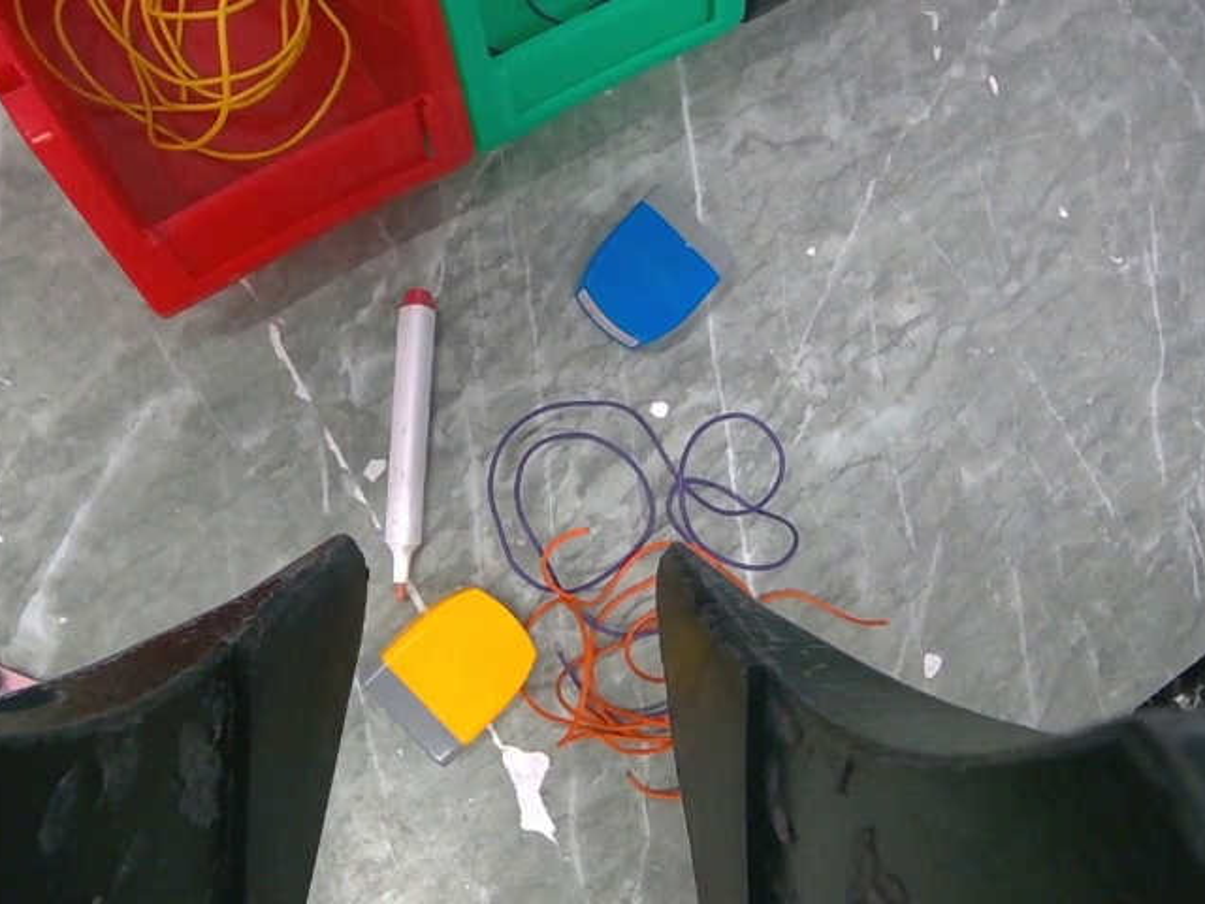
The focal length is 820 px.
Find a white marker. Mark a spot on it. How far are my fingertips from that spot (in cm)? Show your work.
Where the fingertips would meet: at (508, 552), depth ~ 14.9 cm
White marker: at (413, 343), depth ~ 29.3 cm
Ahead = object depth - fingertip depth = 29.3 - 14.9 = 14.4 cm
Right of the fingertips ~ -4.0 cm
Down from the fingertips ~ -5.8 cm
Straight-line distance = sqrt(ahead**2 + right**2 + down**2) = sqrt(14.4**2 + (-4.0)**2 + (-5.8)**2) = 16.0 cm
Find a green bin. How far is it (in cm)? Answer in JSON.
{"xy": [535, 64], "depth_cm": 27.3}
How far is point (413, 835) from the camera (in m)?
0.290
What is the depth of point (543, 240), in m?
0.318
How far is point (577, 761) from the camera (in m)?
0.306
